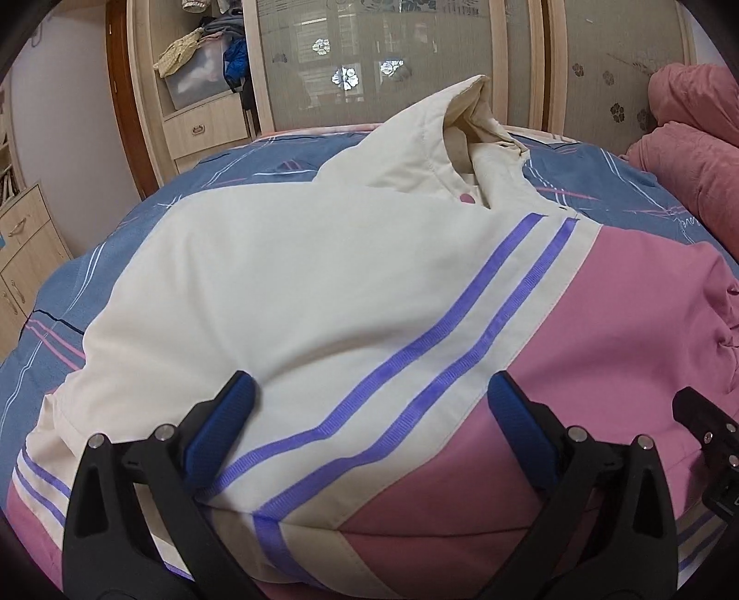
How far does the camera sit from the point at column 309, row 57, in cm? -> The depth is 65 centimeters.
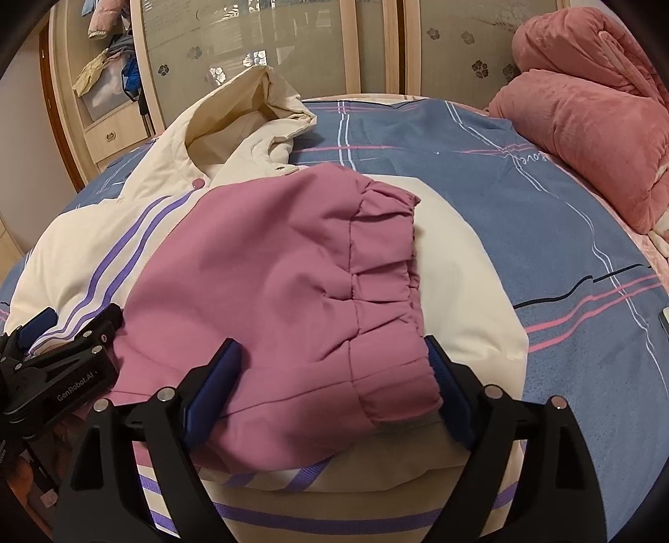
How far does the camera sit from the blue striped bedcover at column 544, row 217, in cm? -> The depth is 23 centimeters.
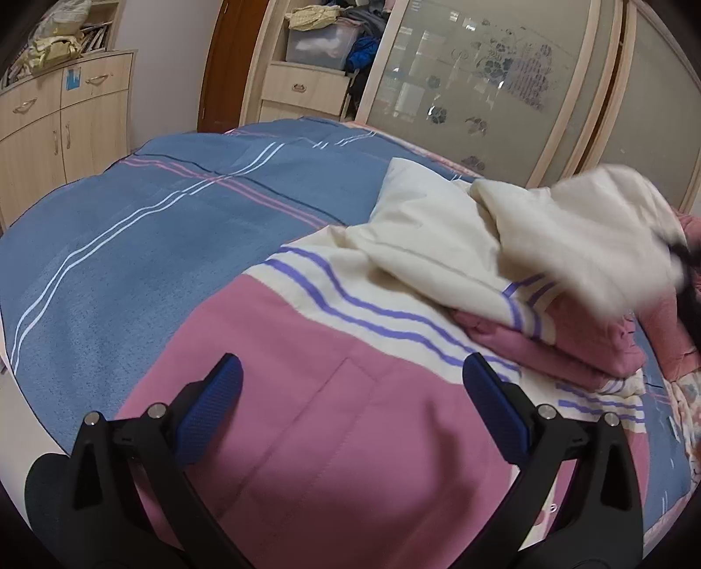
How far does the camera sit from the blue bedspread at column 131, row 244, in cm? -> The depth is 17 centimeters.
